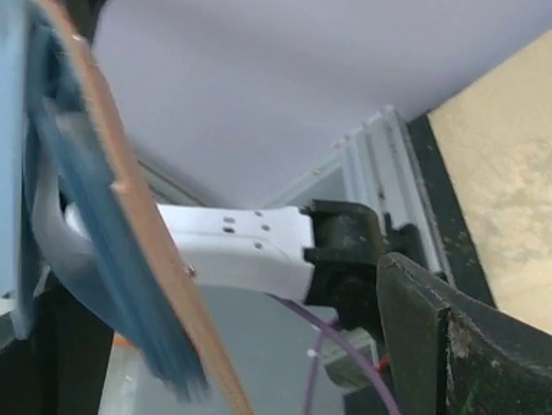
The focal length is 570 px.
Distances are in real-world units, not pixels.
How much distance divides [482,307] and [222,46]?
1.964 ft

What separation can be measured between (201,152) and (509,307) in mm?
447

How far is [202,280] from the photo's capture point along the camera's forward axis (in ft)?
1.475

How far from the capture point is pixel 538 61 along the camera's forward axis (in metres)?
0.598

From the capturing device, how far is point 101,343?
0.433 ft

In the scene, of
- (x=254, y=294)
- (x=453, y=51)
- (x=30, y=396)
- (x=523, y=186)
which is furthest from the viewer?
(x=254, y=294)

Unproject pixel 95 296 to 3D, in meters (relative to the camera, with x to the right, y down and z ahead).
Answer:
(-0.037, 0.018, 0.114)

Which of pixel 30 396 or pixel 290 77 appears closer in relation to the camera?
pixel 30 396

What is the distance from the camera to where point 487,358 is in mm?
83

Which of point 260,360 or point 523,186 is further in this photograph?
point 260,360

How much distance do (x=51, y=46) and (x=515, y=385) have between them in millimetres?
99

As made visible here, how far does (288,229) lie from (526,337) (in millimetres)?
366

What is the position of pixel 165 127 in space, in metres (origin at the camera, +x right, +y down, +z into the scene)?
(-0.147, -0.105, 0.741)

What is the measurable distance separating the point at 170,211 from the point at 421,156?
33.1cm

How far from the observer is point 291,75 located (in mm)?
689

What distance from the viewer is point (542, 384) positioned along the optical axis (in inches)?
2.66

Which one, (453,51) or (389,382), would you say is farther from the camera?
(453,51)

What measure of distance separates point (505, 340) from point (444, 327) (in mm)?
13

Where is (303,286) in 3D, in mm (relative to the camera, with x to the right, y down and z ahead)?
(21, 63, 457)

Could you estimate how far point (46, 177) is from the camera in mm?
109

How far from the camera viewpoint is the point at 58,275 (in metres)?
0.112

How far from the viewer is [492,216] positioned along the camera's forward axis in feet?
1.774

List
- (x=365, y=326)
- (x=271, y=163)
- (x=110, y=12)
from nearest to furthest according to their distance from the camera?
(x=365, y=326) < (x=110, y=12) < (x=271, y=163)
